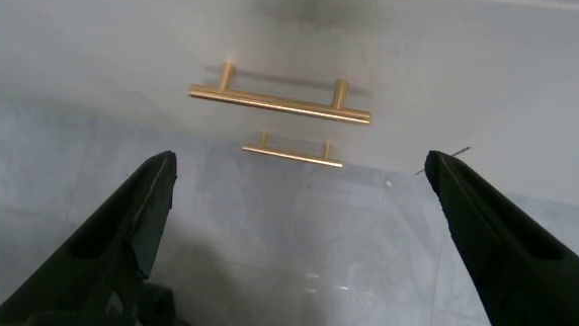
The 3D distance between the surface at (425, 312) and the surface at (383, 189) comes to 24 cm.
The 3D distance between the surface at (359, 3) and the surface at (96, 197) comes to 75 cm.
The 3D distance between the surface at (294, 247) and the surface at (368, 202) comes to 18 cm.
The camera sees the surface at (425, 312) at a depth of 63 cm.
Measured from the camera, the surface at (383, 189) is 68 cm away.
